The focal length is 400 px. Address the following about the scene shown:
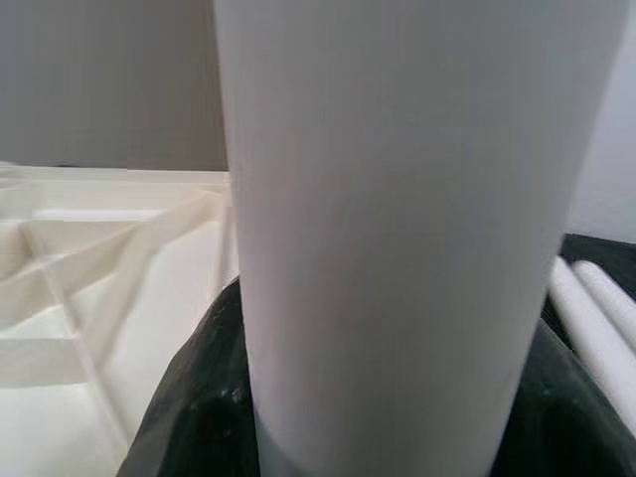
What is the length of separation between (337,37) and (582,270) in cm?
41.0

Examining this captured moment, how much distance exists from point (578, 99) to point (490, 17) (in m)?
0.02

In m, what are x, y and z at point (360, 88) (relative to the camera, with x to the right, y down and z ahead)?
(0.005, -0.016, 0.045)

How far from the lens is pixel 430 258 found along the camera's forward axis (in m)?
0.05

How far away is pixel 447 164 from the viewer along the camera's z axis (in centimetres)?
4.8

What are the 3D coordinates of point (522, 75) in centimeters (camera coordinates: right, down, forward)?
(2.3, -1.8, 4.5)

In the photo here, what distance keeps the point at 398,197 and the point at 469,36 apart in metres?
0.02

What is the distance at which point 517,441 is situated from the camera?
0.06 metres

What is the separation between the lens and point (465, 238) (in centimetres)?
5.2

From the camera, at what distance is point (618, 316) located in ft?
0.94

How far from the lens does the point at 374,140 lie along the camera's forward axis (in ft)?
0.15

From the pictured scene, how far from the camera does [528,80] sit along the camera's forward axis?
0.04 m

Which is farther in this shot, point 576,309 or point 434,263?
point 576,309

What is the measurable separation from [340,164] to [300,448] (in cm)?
4.1

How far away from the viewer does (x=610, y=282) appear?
1.118 ft

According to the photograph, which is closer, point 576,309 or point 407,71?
point 407,71

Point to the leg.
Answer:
(397, 229)
